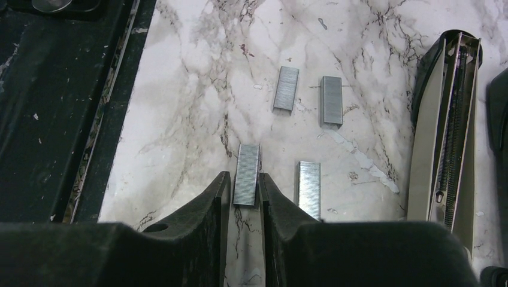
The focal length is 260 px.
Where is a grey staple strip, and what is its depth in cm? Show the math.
Location: (247, 165)
Edges: (243, 204), (250, 144)
Size in the image = sqrt((250 - 243)**2 + (204 - 144)**2) = 60 px
Physical size ~ 3.6 cm
Distance = focal length * physical size / size in the image = 260 * 3.6 / 60 = 15.6 cm
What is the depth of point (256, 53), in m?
0.191
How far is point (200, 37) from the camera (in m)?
0.196
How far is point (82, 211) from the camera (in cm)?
15.5
